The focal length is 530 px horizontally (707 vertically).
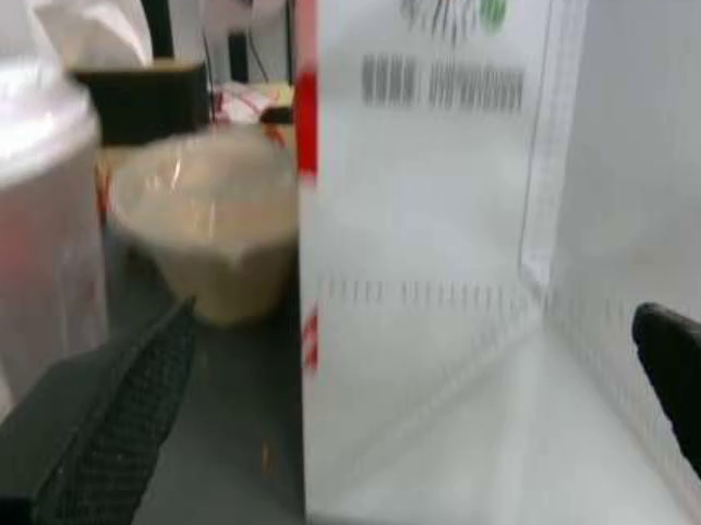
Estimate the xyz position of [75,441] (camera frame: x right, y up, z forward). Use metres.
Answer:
(-0.041, -0.020, 0.078)

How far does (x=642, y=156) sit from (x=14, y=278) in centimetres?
25.3

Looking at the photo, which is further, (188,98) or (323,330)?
(188,98)

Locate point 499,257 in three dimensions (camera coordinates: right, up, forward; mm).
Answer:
(59, 1, 204)

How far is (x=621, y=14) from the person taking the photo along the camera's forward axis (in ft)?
0.558

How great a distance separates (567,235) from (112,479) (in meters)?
0.168

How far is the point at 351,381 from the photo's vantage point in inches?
9.10

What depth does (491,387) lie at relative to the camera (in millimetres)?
220

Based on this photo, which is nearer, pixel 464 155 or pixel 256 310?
pixel 464 155

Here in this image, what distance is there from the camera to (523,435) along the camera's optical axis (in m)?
0.224

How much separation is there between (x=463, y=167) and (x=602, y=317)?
0.234ft

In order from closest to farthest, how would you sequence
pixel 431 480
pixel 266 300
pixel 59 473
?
pixel 59 473 < pixel 431 480 < pixel 266 300

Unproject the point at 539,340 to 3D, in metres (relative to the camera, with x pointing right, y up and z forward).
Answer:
(0.078, -0.024, 0.210)

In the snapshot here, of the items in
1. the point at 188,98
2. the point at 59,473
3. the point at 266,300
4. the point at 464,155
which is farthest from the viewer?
the point at 188,98

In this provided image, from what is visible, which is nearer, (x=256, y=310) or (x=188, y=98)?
(x=256, y=310)

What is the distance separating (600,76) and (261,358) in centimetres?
26.2

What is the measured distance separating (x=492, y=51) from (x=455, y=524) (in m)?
0.164

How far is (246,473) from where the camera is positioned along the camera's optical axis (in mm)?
293

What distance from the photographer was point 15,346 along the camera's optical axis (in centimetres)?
23.6

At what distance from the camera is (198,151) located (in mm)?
490

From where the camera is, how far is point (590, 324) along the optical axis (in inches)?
8.00

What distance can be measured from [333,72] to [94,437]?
138 mm

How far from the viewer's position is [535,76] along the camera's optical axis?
0.182m
